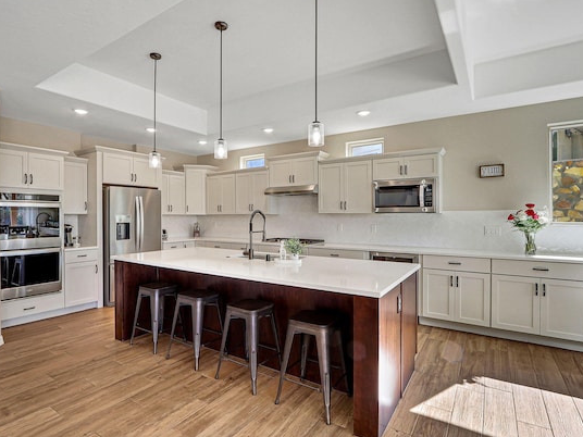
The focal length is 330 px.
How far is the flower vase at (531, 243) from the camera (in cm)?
353.9
